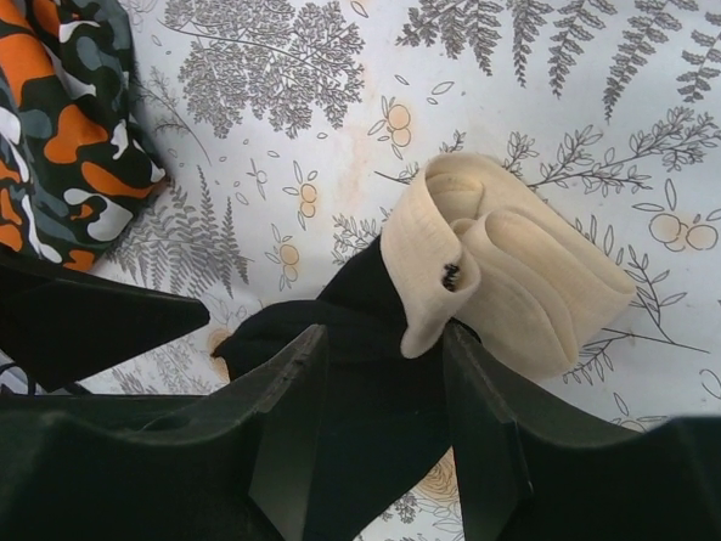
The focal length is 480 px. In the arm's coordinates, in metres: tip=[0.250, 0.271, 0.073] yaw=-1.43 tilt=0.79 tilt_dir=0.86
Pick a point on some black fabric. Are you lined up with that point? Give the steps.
Black fabric: pixel (384, 427)
Where the gripper would land if lowered vertically: (406, 323)
Offset right in the image ≈ -0.030 m
Offset up in the image ≈ -0.070 m
Image right, in the arm's axes = (cos(yaw), sin(yaw)) = (cos(-1.43), sin(-1.43)) = (0.140, -0.990)
Image up, in the arm's axes = (-sin(yaw), cos(yaw)) = (0.990, 0.140)
Move = offset right × image right + offset up × image up = -0.030 × (0.140, -0.990) + (-0.070) × (0.990, 0.140) = (-0.073, 0.020) m
Goal = tip + move = (0.250, 0.271) + (-0.073, 0.020) = (0.177, 0.291) m
Length of the move = √((-0.073)² + 0.020²) = 0.076 m
Lined up (within 0.02 m)? 0.076 ≥ 0.02, so no
